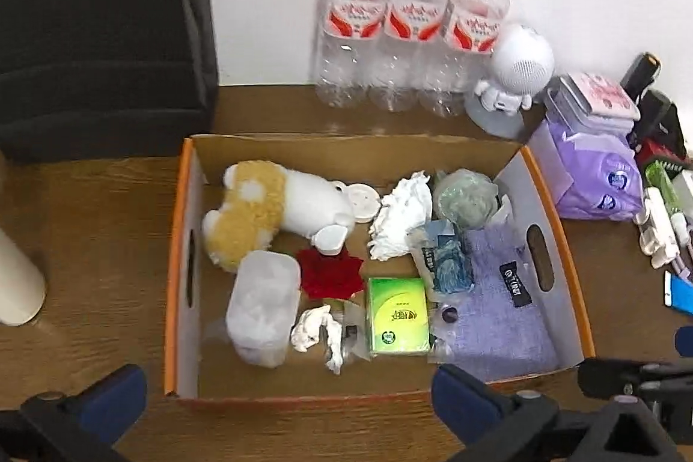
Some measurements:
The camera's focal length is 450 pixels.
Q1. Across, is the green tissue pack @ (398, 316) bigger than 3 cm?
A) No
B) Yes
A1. B)

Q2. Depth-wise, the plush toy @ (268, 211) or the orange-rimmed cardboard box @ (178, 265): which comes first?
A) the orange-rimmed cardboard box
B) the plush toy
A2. A)

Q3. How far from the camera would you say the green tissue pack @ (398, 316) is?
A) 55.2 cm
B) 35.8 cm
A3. B)

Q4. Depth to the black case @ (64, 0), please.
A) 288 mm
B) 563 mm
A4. A)

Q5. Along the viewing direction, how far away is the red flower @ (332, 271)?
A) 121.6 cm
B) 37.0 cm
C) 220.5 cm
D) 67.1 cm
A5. B)

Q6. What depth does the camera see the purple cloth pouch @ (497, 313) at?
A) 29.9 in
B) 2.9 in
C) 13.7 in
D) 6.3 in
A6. C)

